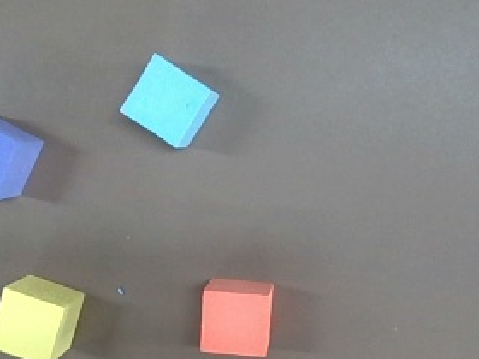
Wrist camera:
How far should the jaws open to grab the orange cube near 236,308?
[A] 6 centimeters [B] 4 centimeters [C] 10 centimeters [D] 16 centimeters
A
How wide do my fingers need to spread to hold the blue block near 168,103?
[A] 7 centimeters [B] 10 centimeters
A
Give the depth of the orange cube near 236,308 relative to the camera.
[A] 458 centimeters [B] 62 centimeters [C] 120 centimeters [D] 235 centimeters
B
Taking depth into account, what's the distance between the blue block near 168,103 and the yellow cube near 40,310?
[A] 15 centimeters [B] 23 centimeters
B
